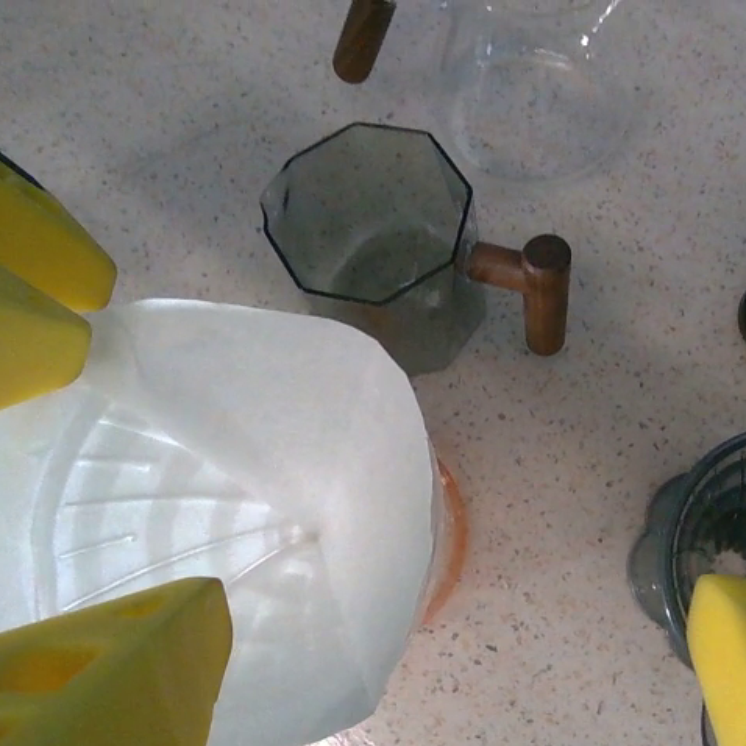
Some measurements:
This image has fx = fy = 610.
Which fits the blank to make this true, closer to or farther from: 'the coffee filter seen at column 261, row 453 is ___ the camera than the octagonal grey cup seen at column 367, row 217'?
Answer:
Closer to.
Suppose someone pokes the coffee filter seen at column 261, row 453 so it slides left in the picture; does it go away from the centre or toward the centre of the frame?
Answer:
Away from the centre.
If the image were mistakenly rotated 180 degrees, which side of centre would the coffee filter seen at column 261, row 453 land on, left or right?
Answer:
Right.
Suppose the gripper grabbed at its current spot and missed the octagonal grey cup seen at column 367, row 217; from the camera's view, was the octagonal grey cup seen at column 367, row 217 to the left or right of the miss?
Answer:
Left.
